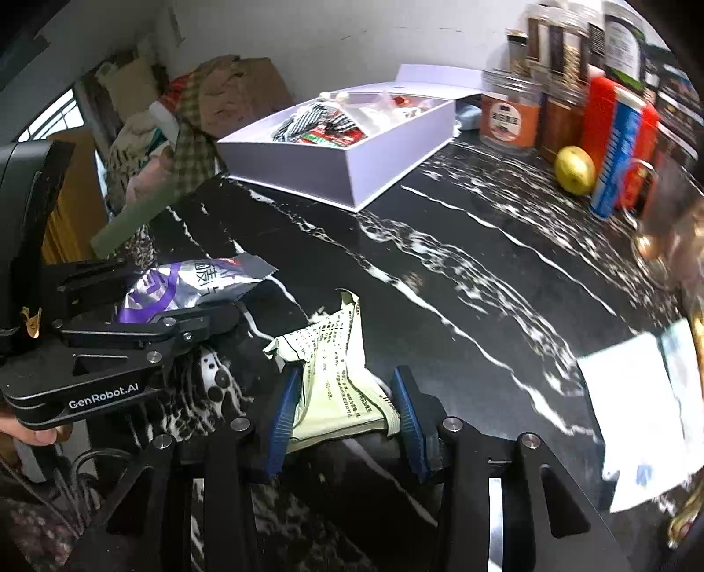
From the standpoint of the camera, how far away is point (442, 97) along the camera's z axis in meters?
0.265

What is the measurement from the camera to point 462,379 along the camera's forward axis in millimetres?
125

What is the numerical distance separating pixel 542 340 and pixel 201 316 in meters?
0.192

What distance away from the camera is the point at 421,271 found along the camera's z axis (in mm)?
171

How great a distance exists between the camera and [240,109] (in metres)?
0.644

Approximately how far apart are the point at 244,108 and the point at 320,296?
833 millimetres

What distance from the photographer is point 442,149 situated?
28.5 cm

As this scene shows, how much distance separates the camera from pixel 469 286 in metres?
0.158

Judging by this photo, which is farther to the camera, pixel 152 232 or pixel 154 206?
pixel 154 206

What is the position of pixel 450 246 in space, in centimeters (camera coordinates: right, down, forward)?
(7.3, -3.9, 18.1)

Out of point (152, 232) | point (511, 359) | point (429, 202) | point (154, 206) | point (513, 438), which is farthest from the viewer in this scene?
point (154, 206)

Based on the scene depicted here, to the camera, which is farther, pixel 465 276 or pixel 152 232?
pixel 152 232

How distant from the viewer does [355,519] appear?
0.091 m

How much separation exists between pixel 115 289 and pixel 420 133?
300mm

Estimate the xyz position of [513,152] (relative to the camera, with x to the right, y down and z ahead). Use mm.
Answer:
(217, -193, 267)

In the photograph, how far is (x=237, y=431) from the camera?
0.069m

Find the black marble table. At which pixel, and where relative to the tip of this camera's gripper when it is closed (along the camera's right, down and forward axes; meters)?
(440, 273), offset (0.059, -0.054, 0.038)

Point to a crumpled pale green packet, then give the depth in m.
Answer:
(339,352), 0.114 m

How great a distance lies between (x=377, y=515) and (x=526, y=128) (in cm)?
40.4
